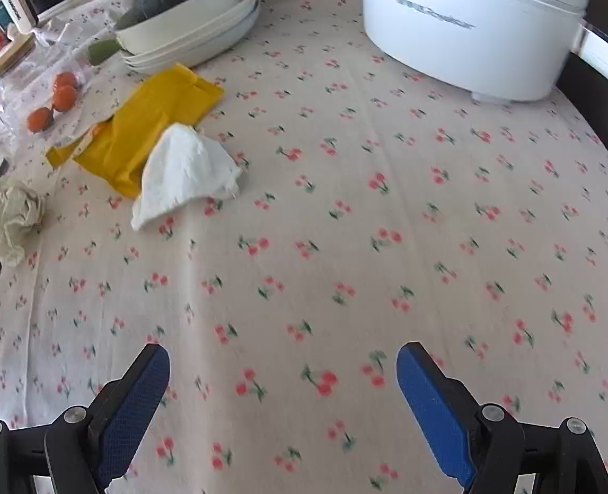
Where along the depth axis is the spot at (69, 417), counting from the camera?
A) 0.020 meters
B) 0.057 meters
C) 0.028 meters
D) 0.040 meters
B
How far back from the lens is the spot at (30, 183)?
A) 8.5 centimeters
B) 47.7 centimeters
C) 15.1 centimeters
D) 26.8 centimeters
D
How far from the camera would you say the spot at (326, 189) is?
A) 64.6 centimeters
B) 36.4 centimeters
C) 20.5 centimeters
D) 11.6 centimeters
C
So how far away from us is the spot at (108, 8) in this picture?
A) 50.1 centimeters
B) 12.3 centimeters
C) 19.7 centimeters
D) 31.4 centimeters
D
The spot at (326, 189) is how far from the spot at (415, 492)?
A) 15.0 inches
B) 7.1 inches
B
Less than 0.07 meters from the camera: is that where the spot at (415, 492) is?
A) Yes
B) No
B
